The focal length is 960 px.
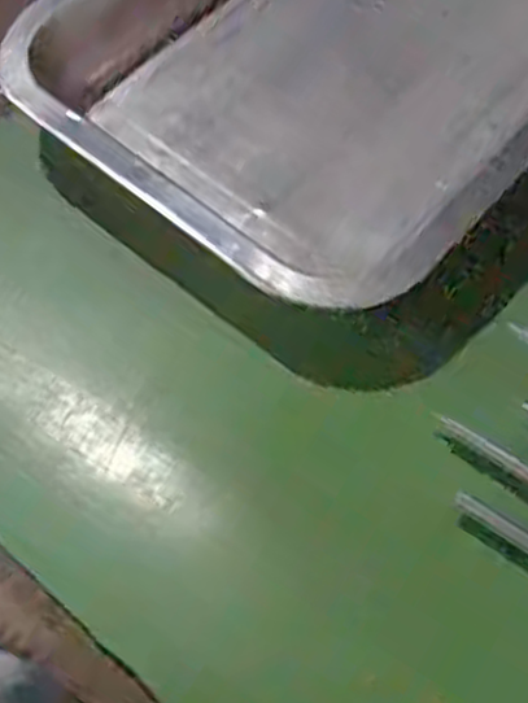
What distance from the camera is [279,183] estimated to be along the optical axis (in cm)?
36.6

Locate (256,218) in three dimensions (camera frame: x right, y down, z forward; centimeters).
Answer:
(-0.3, -4.9, 35.5)

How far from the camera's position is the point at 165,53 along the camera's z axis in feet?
1.313

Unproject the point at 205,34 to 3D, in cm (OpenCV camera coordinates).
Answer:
(-2.4, -13.2, 40.3)

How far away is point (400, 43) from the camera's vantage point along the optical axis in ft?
1.304

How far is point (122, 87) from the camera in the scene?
0.391 metres

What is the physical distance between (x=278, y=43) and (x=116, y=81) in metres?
0.068

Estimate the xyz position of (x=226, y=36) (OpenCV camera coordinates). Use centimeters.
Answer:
(-1.6, -13.0, 39.9)

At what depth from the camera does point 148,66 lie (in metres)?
0.399

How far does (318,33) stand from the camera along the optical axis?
400 mm

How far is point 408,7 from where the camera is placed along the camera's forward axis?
405mm

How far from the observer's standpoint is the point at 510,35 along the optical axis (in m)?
0.393

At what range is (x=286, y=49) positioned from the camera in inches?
15.57
